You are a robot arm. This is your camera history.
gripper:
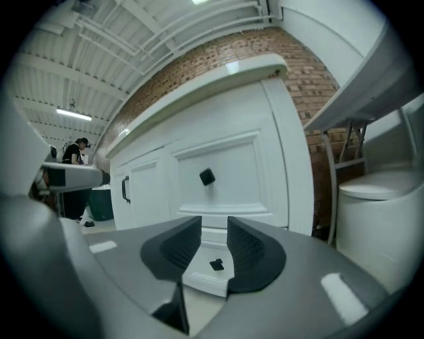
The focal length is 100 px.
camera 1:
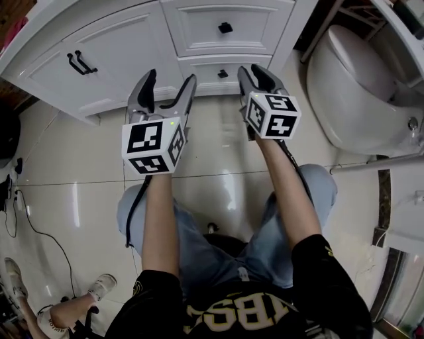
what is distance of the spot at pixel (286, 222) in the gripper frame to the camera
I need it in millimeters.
The camera is 146 millimetres from the spot at pixel (286, 222) in the gripper frame.
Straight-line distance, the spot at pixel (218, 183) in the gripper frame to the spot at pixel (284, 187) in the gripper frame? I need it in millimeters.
About 127 millimetres apart.
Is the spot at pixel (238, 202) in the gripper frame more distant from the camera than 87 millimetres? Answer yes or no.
Yes
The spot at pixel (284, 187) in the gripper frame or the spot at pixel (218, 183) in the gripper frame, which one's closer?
Going with the spot at pixel (284, 187) in the gripper frame.
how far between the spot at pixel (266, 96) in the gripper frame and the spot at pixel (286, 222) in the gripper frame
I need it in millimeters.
Straight line: 252 millimetres.
